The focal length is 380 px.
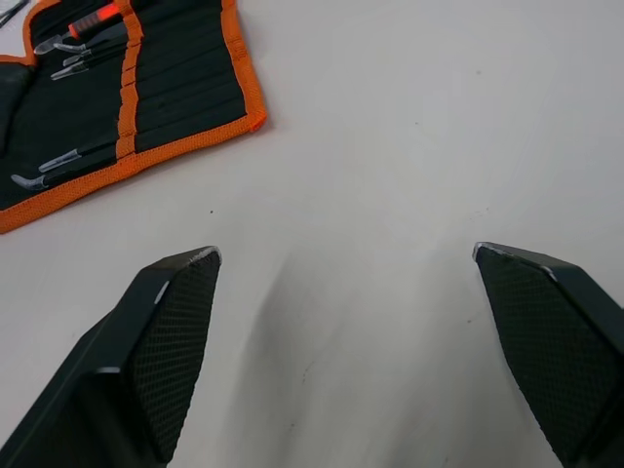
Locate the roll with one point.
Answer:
[117,97]

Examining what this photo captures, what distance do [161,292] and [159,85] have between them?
18.1cm

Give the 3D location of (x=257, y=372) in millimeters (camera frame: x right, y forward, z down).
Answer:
(-16, 112, 42)

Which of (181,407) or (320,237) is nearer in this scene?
(181,407)

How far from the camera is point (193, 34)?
23.1 cm

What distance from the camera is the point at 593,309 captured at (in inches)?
2.46

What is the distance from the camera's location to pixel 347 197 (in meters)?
0.138

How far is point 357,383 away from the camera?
4.07 inches

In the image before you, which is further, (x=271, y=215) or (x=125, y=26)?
(x=125, y=26)

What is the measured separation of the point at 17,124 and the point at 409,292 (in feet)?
0.833

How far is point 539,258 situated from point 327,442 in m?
0.067

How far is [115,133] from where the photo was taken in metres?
0.197

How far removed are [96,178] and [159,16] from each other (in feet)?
0.473

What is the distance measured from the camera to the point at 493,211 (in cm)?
11.9

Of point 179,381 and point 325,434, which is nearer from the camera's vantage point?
point 179,381

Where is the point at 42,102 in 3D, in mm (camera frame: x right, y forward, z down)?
(-171, 241, -81)

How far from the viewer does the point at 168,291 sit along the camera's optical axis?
6.8cm

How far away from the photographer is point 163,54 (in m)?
0.229
